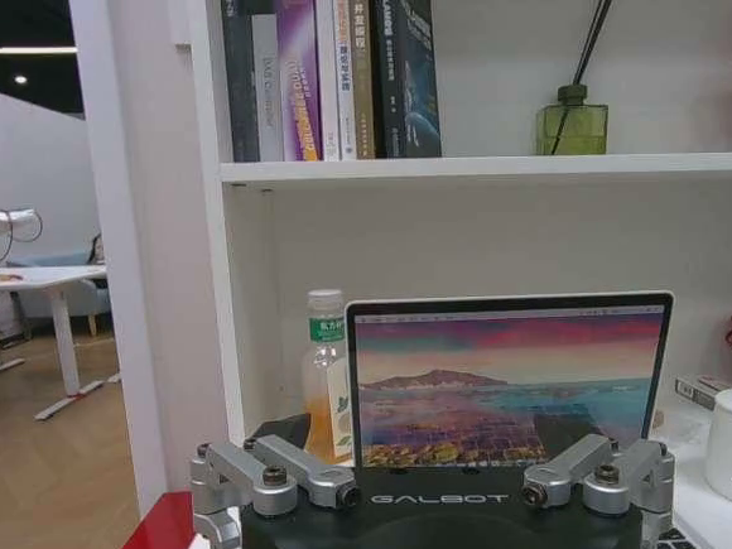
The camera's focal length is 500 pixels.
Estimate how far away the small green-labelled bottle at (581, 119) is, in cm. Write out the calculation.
Actual size: about 9.8 cm
Opposite edges: (537, 119), (607, 119)
Size in the image = 607 - 537 = 70 px
Distance from the camera = focal length * actual size / size in the image = 500 * 9.8 / 70 = 70.0 cm
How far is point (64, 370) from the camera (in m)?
2.97
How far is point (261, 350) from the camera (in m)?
0.66
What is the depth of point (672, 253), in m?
0.79
